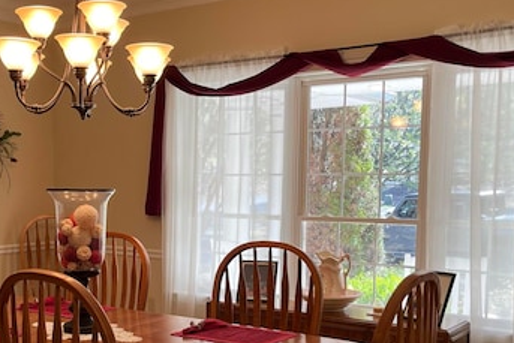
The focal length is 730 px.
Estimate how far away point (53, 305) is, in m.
3.15
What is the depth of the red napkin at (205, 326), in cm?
291.4
